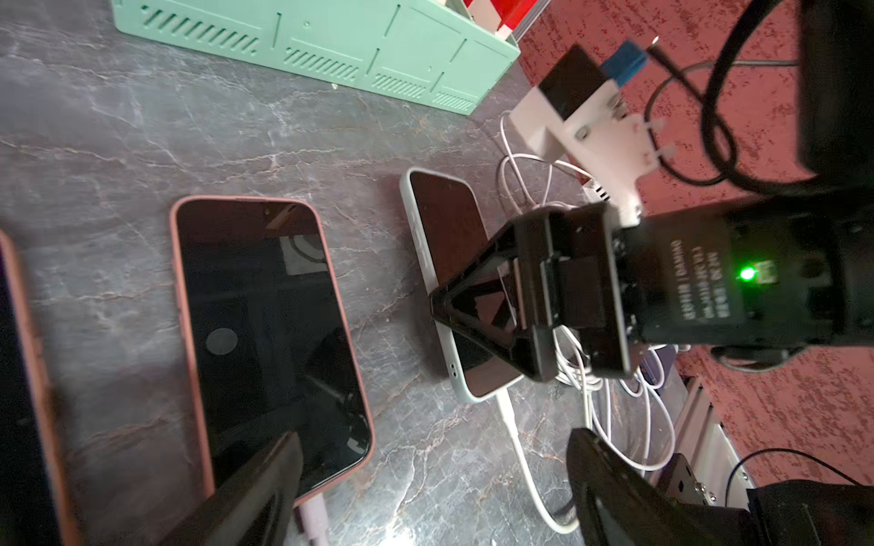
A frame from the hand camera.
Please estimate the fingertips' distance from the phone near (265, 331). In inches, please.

4.3 inches

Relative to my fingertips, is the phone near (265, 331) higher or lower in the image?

higher

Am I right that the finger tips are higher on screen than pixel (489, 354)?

no

